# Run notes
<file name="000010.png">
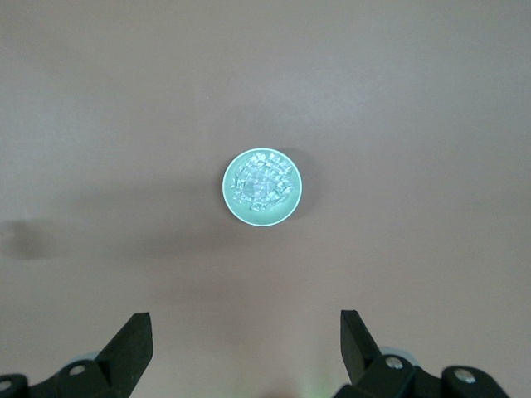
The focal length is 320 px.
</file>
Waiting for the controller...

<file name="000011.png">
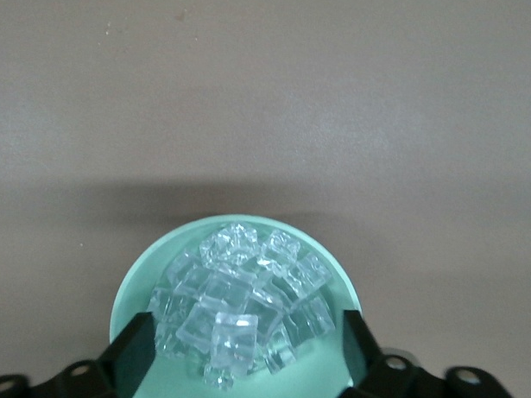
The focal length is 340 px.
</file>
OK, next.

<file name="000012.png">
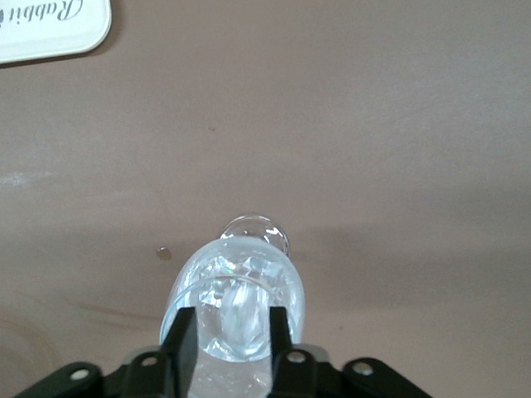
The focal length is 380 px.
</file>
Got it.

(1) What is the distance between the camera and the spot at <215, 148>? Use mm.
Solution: 363
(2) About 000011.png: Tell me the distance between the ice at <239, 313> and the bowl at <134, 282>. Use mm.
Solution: 63
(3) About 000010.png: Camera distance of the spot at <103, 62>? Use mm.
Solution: 556
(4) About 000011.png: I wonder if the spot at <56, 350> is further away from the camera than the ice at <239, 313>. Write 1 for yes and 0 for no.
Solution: 1
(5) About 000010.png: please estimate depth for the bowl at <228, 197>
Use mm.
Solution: 560
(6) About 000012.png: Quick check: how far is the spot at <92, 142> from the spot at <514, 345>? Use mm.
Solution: 449
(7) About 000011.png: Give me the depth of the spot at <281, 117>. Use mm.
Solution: 215
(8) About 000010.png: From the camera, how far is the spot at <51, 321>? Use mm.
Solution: 660
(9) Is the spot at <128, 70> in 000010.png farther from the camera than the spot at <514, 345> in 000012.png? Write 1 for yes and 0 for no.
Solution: 1
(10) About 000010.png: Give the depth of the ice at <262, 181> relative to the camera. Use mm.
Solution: 566
